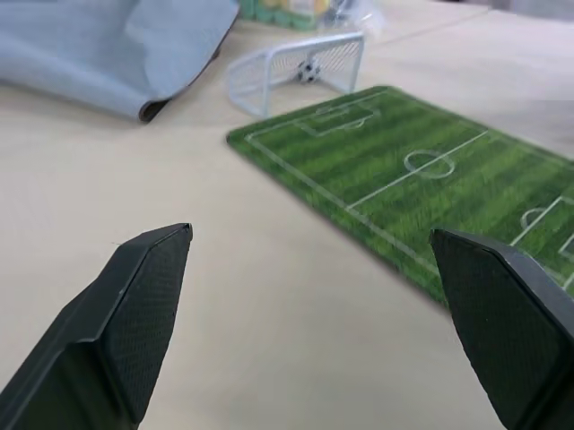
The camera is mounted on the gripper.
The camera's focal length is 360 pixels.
Input: Which object lies further away from the lens, the soccer ball near (308, 68) or the spot at (347, 193)?
Output: soccer ball near (308, 68)
Input: How far apart, point to point, are the soccer ball near (308, 68) and the spot at (422, 268)? Give it in centimeters. A rough figure will do. Just the number.
Output: 26
Input: Need depth of the spot at (438, 221) from the camera. Give it in centimeters. A rough figure will do. Just the number.
Output: 20
Input: For this image, is the camera closer to the spot at (563, 252) or not, when compared with the spot at (564, 202)? True or false?
Output: true
